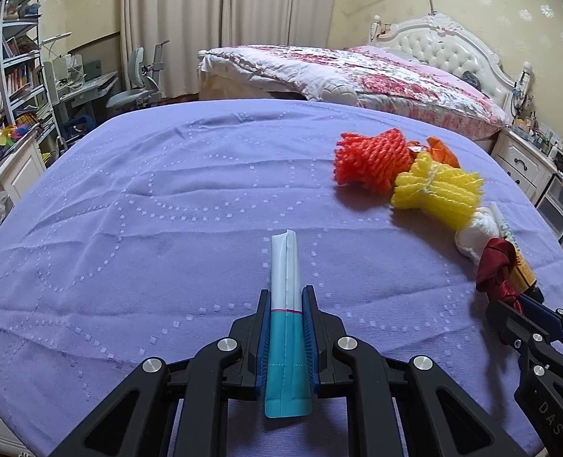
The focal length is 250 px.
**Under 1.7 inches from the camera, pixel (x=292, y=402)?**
no

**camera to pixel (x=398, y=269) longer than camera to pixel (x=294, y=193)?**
no

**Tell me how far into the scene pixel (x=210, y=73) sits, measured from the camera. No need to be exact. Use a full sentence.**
The image puts pixel (x=210, y=73) at a depth of 58 inches.

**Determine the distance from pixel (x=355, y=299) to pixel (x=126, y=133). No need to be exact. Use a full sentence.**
As the crow flies, pixel (x=355, y=299) to pixel (x=126, y=133) is 14 inches.

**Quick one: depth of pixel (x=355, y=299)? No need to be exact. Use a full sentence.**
Pixel (x=355, y=299) sits 5 inches from the camera.

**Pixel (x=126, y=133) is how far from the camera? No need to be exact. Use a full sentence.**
The z-distance from the camera to pixel (x=126, y=133) is 12 inches.

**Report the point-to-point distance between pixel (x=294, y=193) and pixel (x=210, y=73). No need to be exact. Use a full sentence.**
A straight line from pixel (x=294, y=193) to pixel (x=210, y=73) would be 70 inches long.

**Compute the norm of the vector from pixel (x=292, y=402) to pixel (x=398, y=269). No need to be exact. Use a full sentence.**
Pixel (x=292, y=402) and pixel (x=398, y=269) sit about 4 inches from each other.

